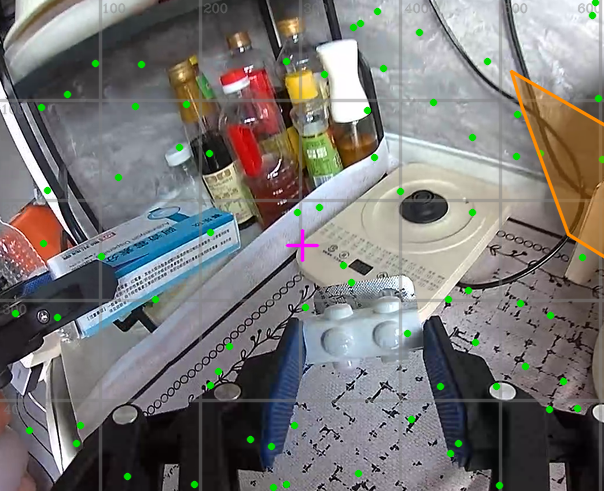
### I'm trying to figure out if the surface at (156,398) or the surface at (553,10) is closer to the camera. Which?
the surface at (553,10)

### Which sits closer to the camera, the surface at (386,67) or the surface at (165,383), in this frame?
the surface at (165,383)

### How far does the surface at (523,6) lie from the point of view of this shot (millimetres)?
approx. 231 mm

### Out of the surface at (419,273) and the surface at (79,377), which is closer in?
the surface at (419,273)

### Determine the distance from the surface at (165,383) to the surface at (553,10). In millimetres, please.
approx. 545 mm

